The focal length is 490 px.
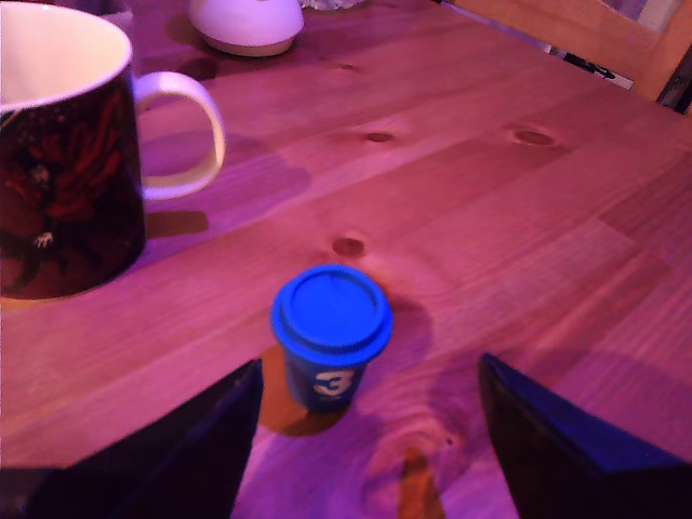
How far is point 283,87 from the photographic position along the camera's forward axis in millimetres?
330

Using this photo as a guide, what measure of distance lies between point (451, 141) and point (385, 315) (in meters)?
0.195

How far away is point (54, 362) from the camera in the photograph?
6.43 inches

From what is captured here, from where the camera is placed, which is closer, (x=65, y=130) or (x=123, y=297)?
(x=65, y=130)

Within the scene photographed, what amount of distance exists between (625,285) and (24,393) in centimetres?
24.4

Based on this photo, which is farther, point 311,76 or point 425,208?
point 311,76

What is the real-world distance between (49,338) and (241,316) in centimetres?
6.5

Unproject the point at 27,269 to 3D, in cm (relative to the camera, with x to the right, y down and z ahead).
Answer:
(-10.8, 0.3, 16.9)

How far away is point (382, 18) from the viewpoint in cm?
45.5

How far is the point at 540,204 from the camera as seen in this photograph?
269mm

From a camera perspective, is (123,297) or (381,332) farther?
(123,297)

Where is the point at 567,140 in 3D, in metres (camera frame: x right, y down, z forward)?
(0.148, -0.080, 0.329)

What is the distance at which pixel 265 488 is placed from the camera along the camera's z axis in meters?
0.143

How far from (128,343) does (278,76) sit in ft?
0.760

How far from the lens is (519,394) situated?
0.105m

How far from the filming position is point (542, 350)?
0.195 meters

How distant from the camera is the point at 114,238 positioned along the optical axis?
181 millimetres

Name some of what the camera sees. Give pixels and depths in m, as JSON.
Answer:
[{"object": "blue capsule", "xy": [330, 334], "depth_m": 0.136}, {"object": "cup", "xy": [60, 162], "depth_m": 0.147}, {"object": "table", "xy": [606, 162], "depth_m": 0.314}]
